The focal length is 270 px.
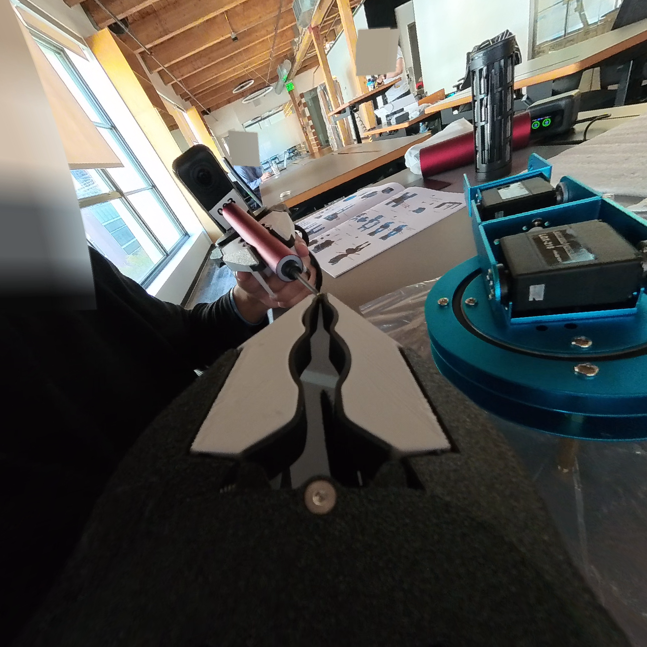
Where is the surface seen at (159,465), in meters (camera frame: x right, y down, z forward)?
(-0.037, 0.032, 0.061)

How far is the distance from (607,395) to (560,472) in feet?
0.247

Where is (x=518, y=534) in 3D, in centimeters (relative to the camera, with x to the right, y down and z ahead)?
(3.6, 3.9, 5.0)

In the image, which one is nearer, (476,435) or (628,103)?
(476,435)

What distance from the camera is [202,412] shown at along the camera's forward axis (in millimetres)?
73

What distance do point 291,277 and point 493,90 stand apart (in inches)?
18.92

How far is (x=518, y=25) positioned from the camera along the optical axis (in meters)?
3.790

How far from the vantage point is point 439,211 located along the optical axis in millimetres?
452

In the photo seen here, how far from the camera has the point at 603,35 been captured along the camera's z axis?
4.732 feet

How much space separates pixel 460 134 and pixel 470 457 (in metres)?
0.771

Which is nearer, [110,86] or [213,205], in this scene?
[213,205]

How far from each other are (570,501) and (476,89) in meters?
0.550

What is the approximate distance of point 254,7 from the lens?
194.64 inches

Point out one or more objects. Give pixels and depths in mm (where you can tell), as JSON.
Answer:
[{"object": "red cylinder", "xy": [451, 157], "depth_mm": 585}, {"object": "tiny screw", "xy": [320, 296]}, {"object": "black mesh bottle", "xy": [492, 105]}, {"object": "open booklet", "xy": [367, 224], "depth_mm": 524}, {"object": "screwdriver", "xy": [255, 241], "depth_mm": 200}]

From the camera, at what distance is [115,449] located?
10.77 inches

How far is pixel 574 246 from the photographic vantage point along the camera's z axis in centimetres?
11.6

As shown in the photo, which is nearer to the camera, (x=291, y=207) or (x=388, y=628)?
(x=388, y=628)

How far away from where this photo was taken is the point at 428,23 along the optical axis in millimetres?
4958
